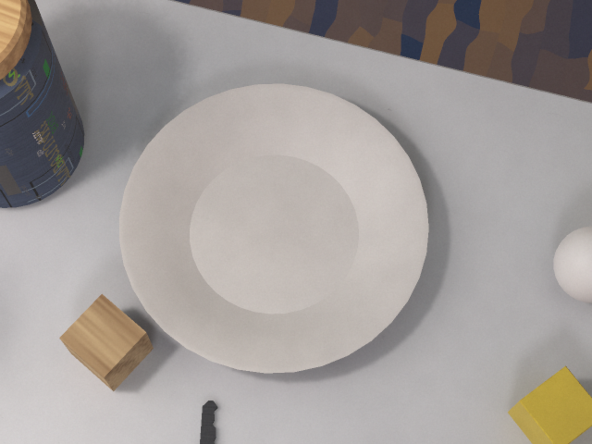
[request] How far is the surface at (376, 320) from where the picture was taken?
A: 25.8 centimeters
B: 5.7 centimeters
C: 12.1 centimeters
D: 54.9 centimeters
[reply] D: 54.9 centimeters
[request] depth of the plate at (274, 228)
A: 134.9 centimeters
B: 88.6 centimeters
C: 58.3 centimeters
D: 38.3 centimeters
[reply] C: 58.3 centimeters
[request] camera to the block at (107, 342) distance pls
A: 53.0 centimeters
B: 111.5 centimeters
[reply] A: 53.0 centimeters
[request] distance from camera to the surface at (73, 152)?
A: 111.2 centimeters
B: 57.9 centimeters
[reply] B: 57.9 centimeters
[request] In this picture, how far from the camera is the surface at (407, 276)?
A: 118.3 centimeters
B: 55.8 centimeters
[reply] B: 55.8 centimeters
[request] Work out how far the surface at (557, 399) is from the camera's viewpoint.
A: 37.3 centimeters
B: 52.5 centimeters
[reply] B: 52.5 centimeters
